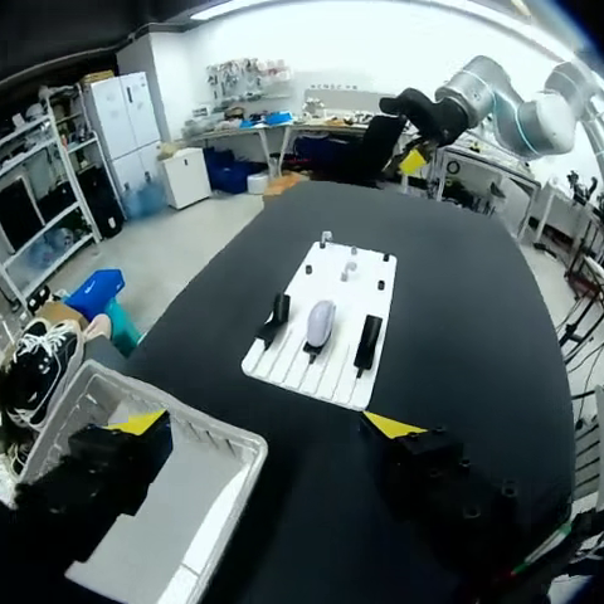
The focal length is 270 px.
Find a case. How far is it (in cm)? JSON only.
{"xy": [321, 322], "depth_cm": 28.8}
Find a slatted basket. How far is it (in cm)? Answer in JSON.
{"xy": [225, 443], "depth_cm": 22.2}
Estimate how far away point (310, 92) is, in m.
2.213
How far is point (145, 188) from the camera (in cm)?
262.0
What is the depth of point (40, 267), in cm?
208.2
